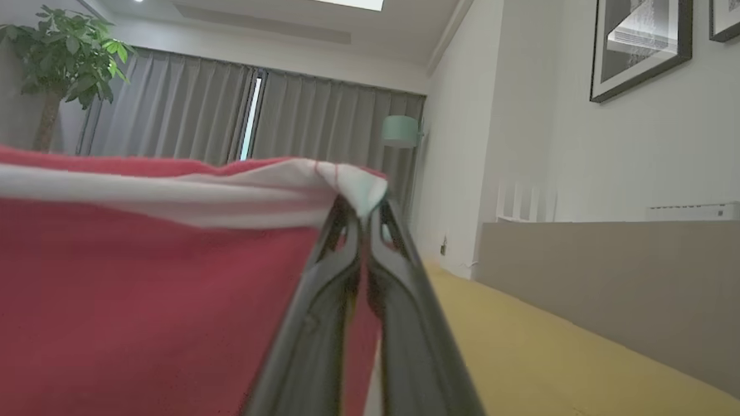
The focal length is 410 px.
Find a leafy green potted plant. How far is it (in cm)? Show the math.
Position in the image: (65, 55)
Endpoints: (47, 6), (90, 107)
Size in pixels = √((90 - 47)² + (107 - 6)²) = 110 px
Physical size ≈ 76.9 cm
Depth = focal length · physical size / size in pixels = 410 · 76.9 / 110 = 286.6 cm
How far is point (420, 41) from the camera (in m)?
3.402
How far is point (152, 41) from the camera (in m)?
3.718
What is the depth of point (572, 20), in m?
1.733
